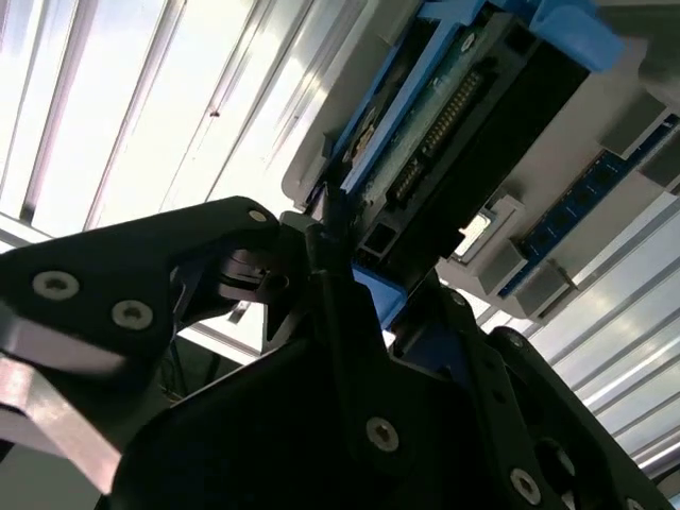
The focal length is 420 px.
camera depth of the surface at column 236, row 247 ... 10 centimetres
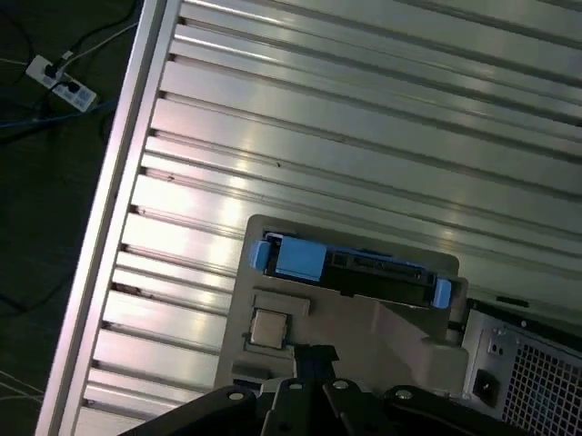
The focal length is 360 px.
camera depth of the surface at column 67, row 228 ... 117 centimetres
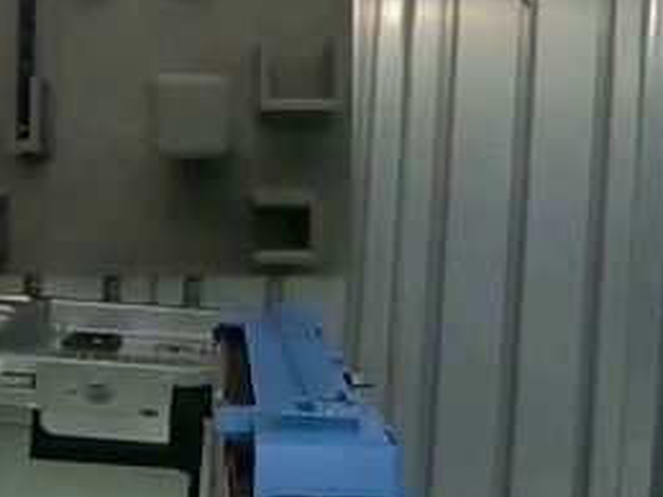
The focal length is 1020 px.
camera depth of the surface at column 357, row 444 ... 14 centimetres
